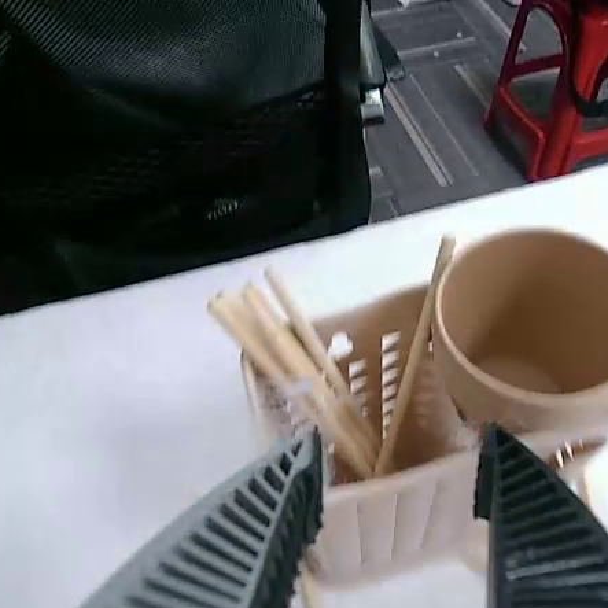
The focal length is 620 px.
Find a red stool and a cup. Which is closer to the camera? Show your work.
Red stool: at (559, 143), depth ≈ 137.1 cm
Cup: at (544, 319), depth ≈ 25.2 cm
Depths: 25.2 < 137.1
Closer: cup
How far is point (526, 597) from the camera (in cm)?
8.1
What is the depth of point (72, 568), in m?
0.316
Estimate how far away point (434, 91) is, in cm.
164.0
